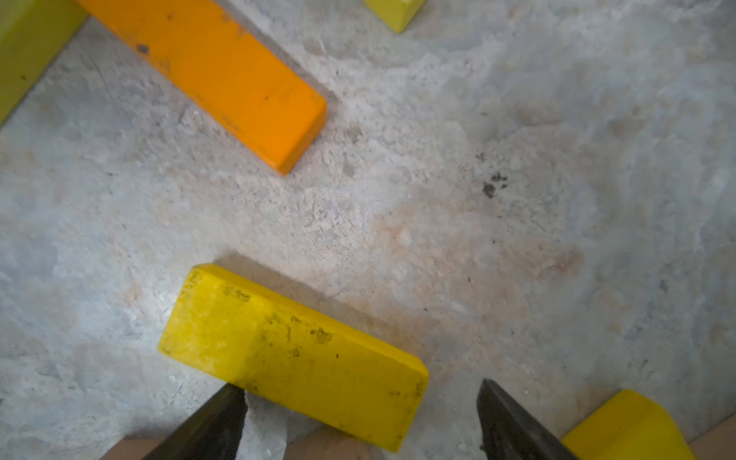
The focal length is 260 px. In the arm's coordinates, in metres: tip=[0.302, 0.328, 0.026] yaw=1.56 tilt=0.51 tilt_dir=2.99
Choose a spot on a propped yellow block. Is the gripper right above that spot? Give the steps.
Propped yellow block: pixel (295, 354)
Where the gripper would land: (358, 391)
Offset right in the picture ≈ -0.022 m
Offset up in the picture ≈ 0.015 m
Picture right, in the arm's axes = (cos(yaw), sin(yaw)) = (cos(1.56), sin(1.56)) = (0.011, 1.000)
Picture up, in the arm's axes = (-sin(yaw), cos(yaw)) = (-1.000, 0.011)
Move = offset right · picture right + offset up · picture up = -0.022 · (0.011, 1.000) + 0.015 · (-1.000, 0.011) = (-0.015, -0.022) m
Goal = tip + move = (0.302, 0.328) + (-0.015, -0.022) = (0.287, 0.306) m
Length of the move = √((-0.015)² + (-0.022)²) = 0.027 m
Lined up (within 0.02 m)? 0.027 ≥ 0.02, so no
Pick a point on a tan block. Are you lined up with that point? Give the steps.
Tan block: pixel (310, 447)
Where the gripper would land: (358, 391)
Offset right in the picture ≈ -0.017 m
Offset up in the picture ≈ -0.019 m
Picture right, in the arm's axes = (cos(yaw), sin(yaw)) = (cos(1.56), sin(1.56)) = (0.011, 1.000)
Picture up, in the arm's axes = (-sin(yaw), cos(yaw)) = (-1.000, 0.011)
Move = offset right · picture right + offset up · picture up = -0.017 · (0.011, 1.000) + (-0.019) · (-1.000, 0.011) = (0.019, -0.017) m
Goal = tip + move = (0.302, 0.328) + (0.019, -0.017) = (0.321, 0.311) m
Length of the move = √(0.019² + (-0.017)²) = 0.025 m
Lined up (within 0.02 m)? 0.025 ≥ 0.02, so no
